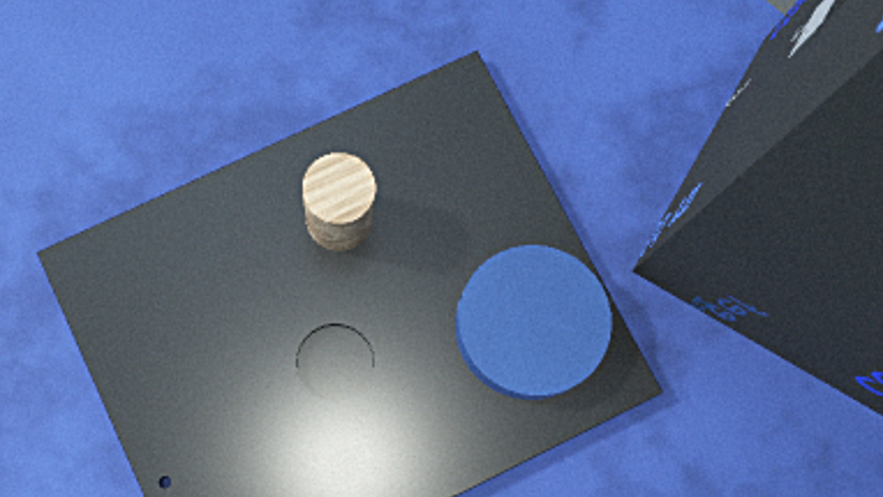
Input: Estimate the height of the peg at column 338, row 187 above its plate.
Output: approximately 3.5 cm
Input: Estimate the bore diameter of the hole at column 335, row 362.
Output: approximately 2.5 cm
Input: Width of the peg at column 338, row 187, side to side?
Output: approximately 2.2 cm
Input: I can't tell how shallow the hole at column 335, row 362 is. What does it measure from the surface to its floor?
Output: approximately 0.4 cm
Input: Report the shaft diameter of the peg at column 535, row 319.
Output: approximately 4.8 cm
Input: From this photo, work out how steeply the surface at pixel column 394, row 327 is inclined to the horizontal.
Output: approximately 0°
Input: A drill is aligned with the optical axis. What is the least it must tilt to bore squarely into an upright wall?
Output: approximately 75°
